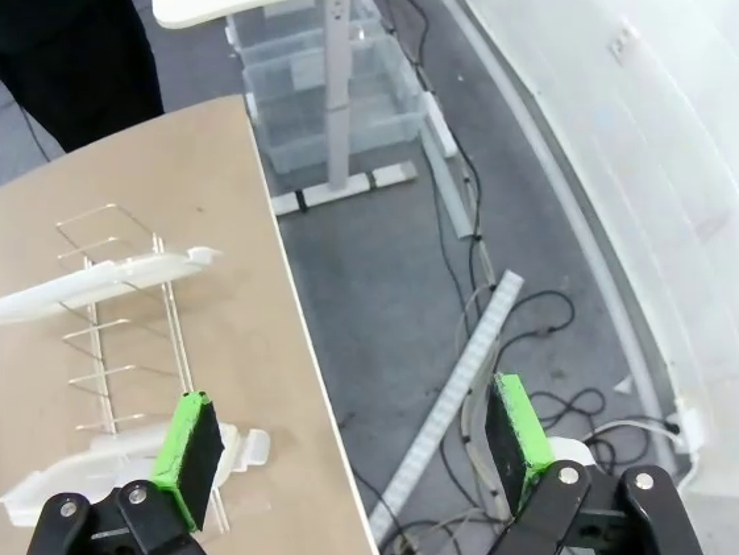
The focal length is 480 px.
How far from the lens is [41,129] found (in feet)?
4.942

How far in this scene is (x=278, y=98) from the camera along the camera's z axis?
1541 millimetres

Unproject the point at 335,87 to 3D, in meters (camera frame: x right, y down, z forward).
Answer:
(-0.073, -0.413, 0.987)

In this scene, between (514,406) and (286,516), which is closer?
(514,406)

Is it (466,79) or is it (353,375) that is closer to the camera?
(353,375)

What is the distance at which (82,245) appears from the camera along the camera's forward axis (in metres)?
0.461

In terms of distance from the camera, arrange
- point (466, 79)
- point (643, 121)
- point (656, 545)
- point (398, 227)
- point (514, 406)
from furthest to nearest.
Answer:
point (466, 79)
point (398, 227)
point (643, 121)
point (514, 406)
point (656, 545)

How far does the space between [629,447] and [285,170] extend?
4.671 feet

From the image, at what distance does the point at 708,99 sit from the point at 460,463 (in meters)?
1.144

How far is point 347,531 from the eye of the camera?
1.262ft

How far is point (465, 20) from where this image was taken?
1.791 m

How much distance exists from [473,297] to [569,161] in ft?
2.043

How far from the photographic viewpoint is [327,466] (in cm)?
40.3

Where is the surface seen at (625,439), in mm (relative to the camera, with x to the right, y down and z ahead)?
(805, 503, 1296)

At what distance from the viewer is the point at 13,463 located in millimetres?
383

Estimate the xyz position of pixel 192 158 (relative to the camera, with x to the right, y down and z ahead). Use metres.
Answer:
(-0.195, -0.132, 0.495)

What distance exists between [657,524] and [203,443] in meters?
0.108

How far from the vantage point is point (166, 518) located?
3.11 inches

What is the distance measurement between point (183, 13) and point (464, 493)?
1296mm

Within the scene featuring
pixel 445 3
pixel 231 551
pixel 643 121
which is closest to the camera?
pixel 231 551

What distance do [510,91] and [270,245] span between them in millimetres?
1540

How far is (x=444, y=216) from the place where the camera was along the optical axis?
1.498 metres

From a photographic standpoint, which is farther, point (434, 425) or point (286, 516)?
point (434, 425)
